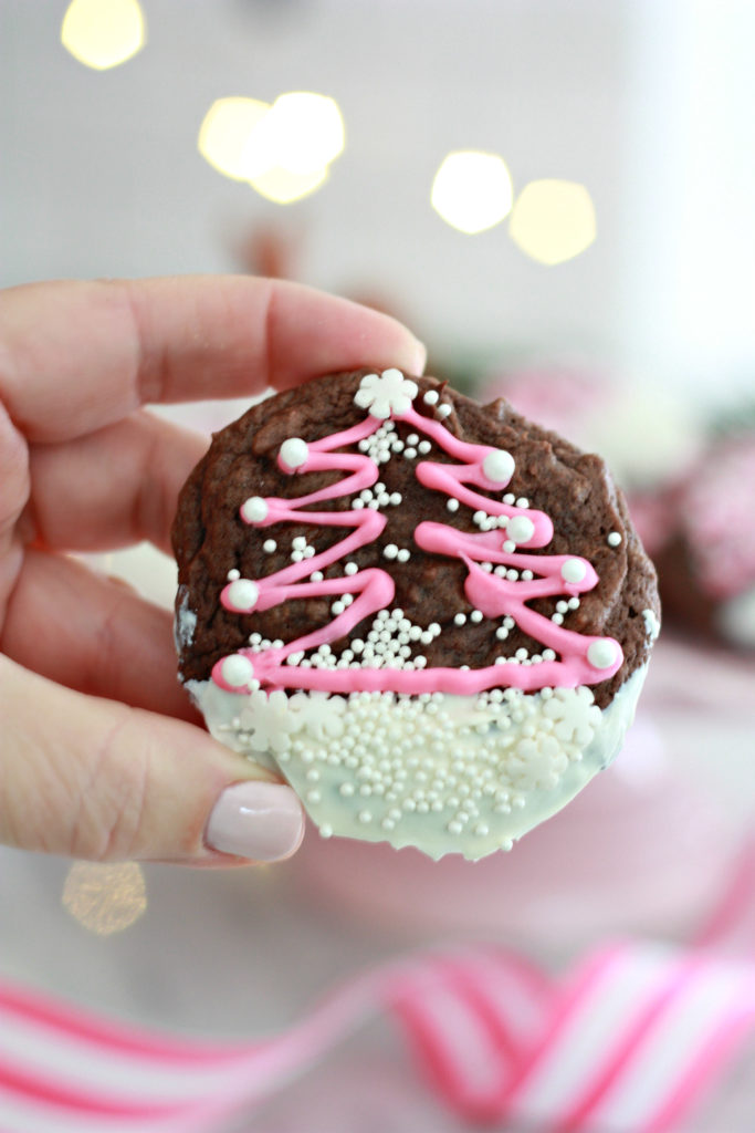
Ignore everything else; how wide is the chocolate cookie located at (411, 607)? 68 mm.
